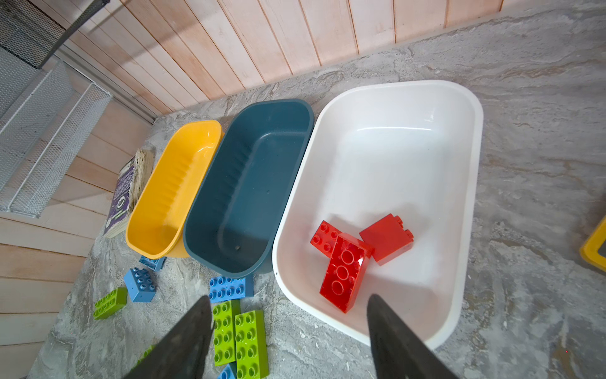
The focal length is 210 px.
After rotating the frame by 180°, which direction from the blue brick at (228, 288), left or right, would you look to find the smaller red lego at (386, 234)?
left

Looking from the camera, should the label 'the blue brick at (228, 288) is on the right of the smaller red lego at (386, 234)' be rejected?
yes

